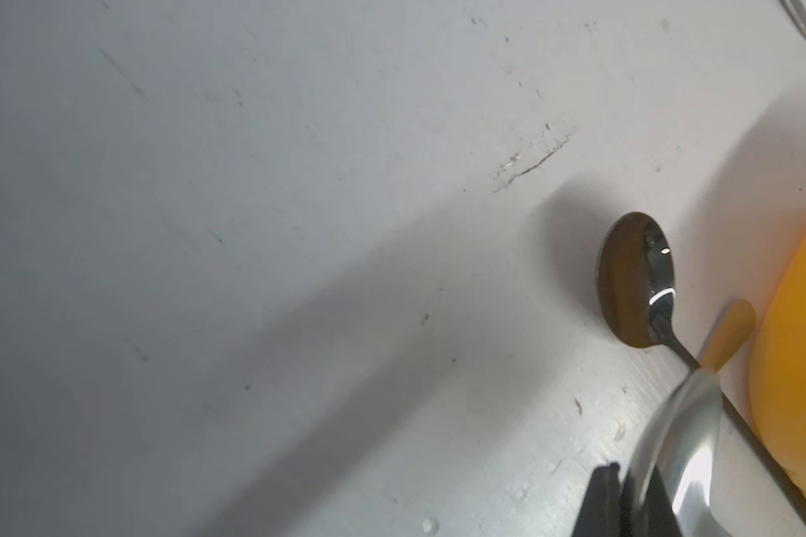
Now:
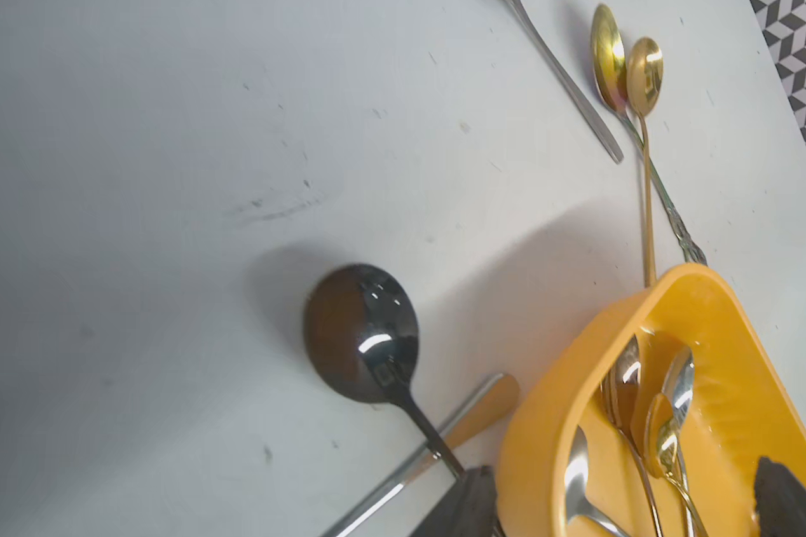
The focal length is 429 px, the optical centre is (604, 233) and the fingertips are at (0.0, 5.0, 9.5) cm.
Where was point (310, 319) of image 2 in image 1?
[599, 279]
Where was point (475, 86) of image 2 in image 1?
out of view
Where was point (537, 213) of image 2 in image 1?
[742, 116]
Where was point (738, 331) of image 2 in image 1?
out of view
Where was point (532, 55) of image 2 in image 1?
out of view
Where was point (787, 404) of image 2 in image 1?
out of view
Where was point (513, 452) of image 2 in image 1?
[783, 382]
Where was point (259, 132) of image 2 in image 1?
[497, 75]
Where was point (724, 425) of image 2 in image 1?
out of view
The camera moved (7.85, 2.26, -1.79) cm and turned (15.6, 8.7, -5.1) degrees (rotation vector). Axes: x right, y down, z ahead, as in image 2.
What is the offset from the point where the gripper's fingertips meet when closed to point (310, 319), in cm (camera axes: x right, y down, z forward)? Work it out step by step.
Same point in image 1: (599, 279)
Lens distortion: small
Without the rotation = (599, 279) rotated by (-15.6, -8.7, 5.1) degrees = (520, 402)
Shift in x = 520 - 310 = 210 px
Pixels from centre = 520 - 604 = -84 px
Depth = (focal length · move right - pixels from centre · move ahead) / shift = (429 · 7.85 - (-84) · (-1.79)) / 210 = (3367.65 - 150.36) / 210 = 3217.29 / 210 = 15.3 cm
Right of the camera ≈ -10.6 cm
Down from the camera ≈ 2.9 cm
From the fingertips = (right, down, depth) - fingertips = (-10.6, 2.9, 15.3) - (0.0, 5.0, 9.5) = (-10.6, -2.1, 5.8) cm
Between the fingers? no
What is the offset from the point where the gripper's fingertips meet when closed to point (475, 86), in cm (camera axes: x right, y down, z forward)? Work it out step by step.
Same point in image 1: out of view, so can't triangulate
Depth by eye ≈ 24.7 cm
Right of the camera ≈ -7.5 cm
Down from the camera ≈ -7.9 cm
From the fingertips = (right, down, depth) - fingertips = (-7.5, -7.9, 24.7) - (0.0, 5.0, 9.5) = (-7.5, -12.9, 15.2) cm
Between the fingers? no
